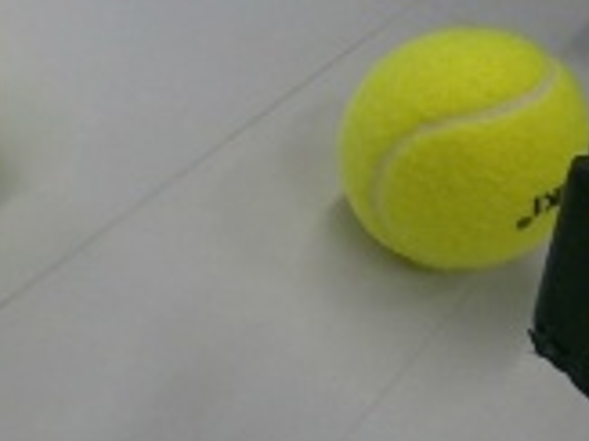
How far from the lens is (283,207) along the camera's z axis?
254 millimetres

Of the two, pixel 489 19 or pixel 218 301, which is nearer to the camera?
pixel 218 301

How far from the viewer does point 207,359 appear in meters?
0.208

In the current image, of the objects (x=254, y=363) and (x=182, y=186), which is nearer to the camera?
(x=254, y=363)

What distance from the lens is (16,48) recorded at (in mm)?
281

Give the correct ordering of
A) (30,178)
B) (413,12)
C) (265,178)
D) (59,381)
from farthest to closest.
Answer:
(413,12)
(265,178)
(30,178)
(59,381)

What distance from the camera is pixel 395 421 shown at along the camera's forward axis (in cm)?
20.9

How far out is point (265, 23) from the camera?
1.058 ft

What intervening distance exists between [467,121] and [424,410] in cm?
7.5

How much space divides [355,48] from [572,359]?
9.46 inches

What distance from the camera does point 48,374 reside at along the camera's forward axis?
0.635 ft

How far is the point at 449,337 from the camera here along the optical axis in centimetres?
23.2

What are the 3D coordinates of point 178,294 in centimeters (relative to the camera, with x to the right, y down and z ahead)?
(-3.3, 2.1, 22.1)

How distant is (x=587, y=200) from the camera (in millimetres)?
94

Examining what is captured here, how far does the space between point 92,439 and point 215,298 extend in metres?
0.056

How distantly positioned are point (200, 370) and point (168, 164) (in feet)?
0.257

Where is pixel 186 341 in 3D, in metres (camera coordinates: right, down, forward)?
(-0.030, 0.033, 0.210)

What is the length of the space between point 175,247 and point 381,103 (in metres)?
0.071

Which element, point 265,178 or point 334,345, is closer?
point 334,345

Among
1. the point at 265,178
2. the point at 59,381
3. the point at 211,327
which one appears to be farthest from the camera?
the point at 265,178

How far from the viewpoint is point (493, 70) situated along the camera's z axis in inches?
8.35

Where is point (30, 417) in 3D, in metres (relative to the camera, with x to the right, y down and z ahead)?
(-0.065, 0.049, 0.184)

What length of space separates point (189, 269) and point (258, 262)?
2.1cm
